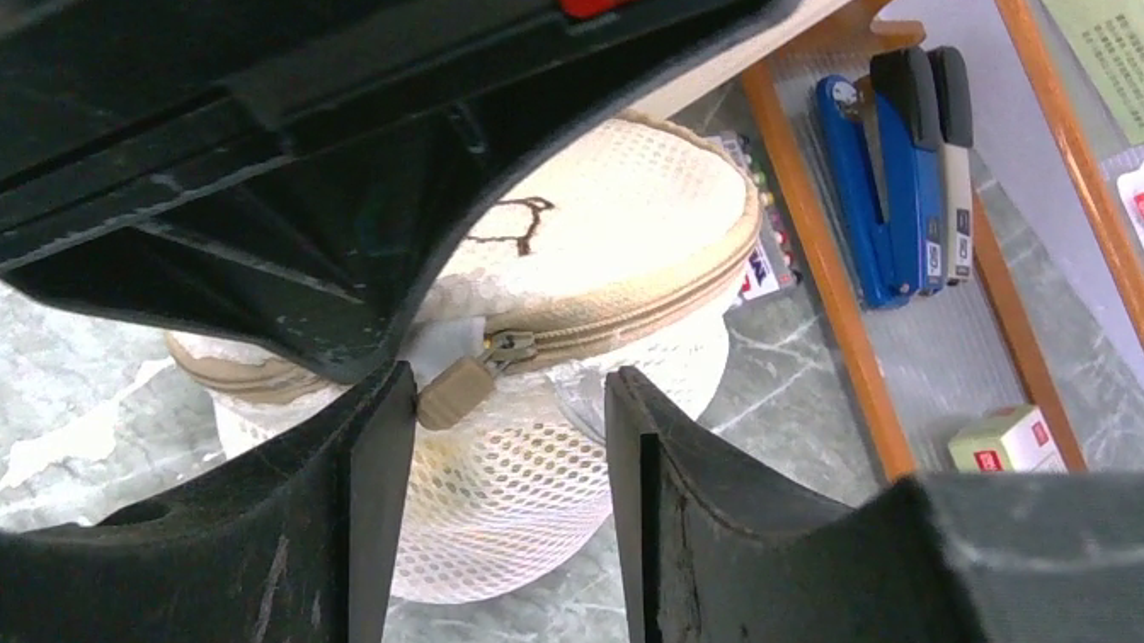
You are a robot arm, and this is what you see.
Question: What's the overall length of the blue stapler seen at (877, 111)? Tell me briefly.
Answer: About 14.0 centimetres.

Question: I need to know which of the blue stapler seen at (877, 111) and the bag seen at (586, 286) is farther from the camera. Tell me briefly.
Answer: That would be the blue stapler.

